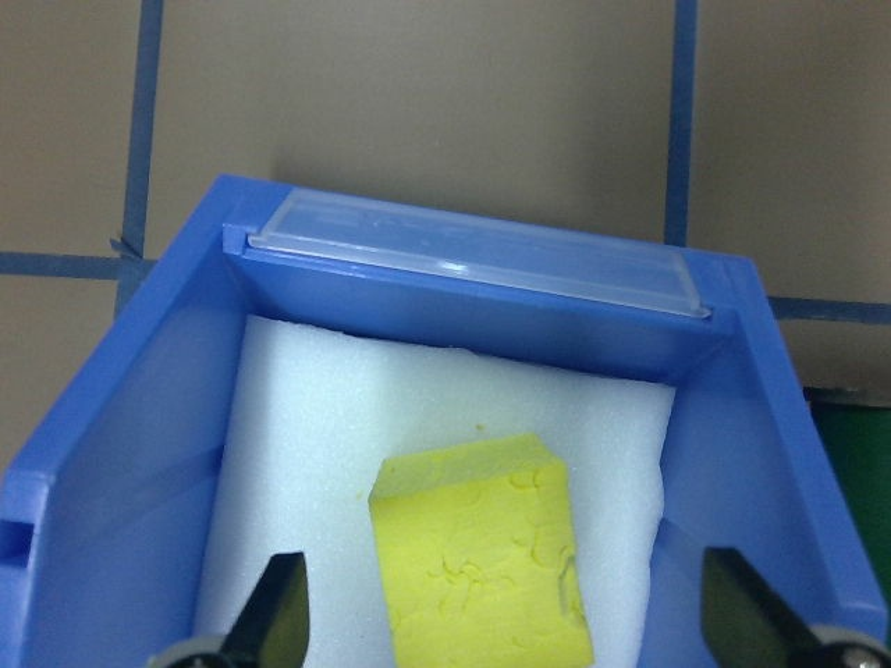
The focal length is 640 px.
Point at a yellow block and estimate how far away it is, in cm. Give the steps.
Pixel: (471, 518)
Edges: (382, 575), (573, 548)
Apparent size = √((573 − 382)² + (575 − 548)²) = 193 px
Physical size ≈ 5.7 cm
Depth = focal length × physical size ÷ apparent size = 640 × 5.7 ÷ 193 = 18.9 cm
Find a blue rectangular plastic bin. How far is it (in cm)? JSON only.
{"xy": [106, 497], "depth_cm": 17.1}
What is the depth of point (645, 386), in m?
0.252
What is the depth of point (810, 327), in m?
0.284
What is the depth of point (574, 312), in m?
0.219
